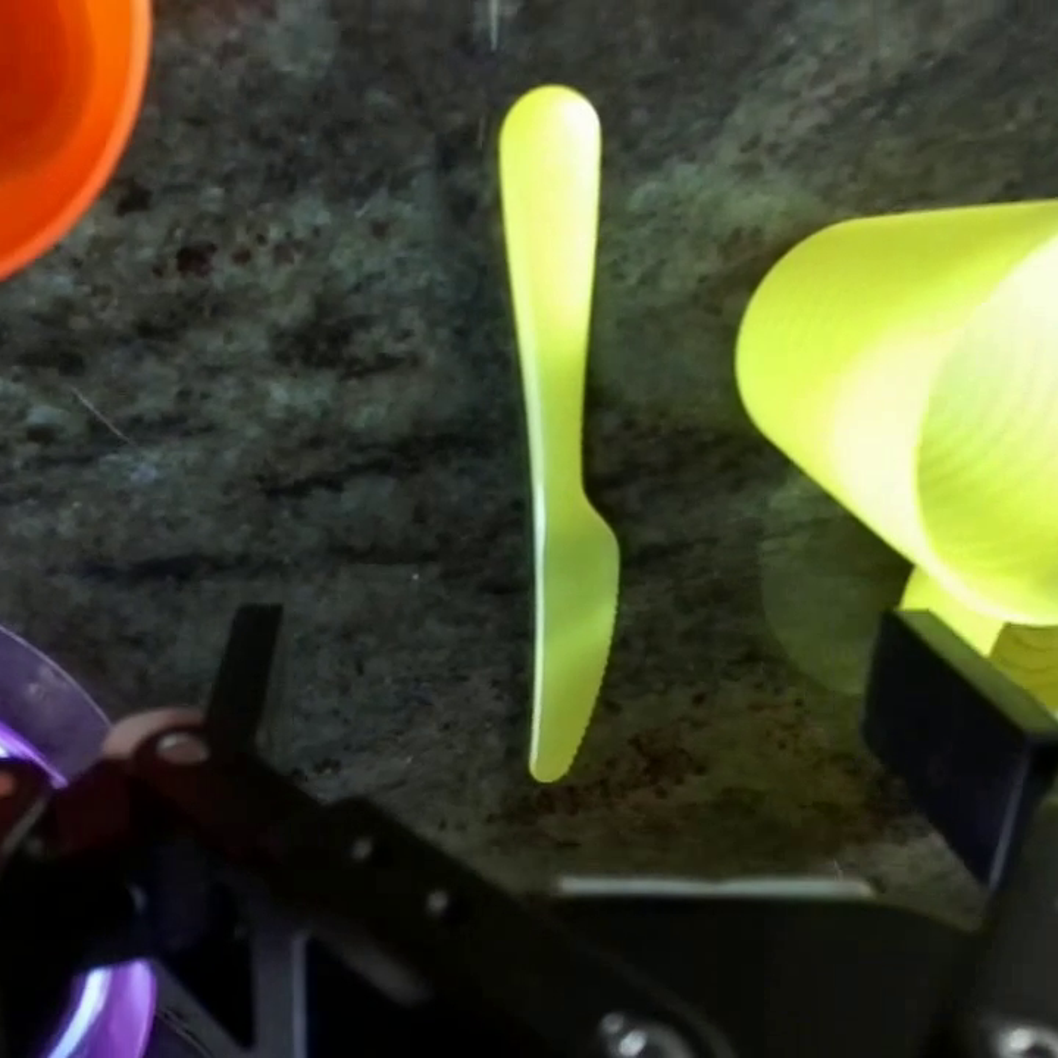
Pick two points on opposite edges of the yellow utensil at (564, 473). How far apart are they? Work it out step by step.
Actual span ≈ 16.6 cm
Edges: (547, 87), (577, 750)
Apparent span = √((577 - 547)² + (750 - 87)²) = 664 px
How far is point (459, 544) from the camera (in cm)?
26.5
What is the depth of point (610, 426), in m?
0.261
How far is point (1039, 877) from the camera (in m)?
0.088
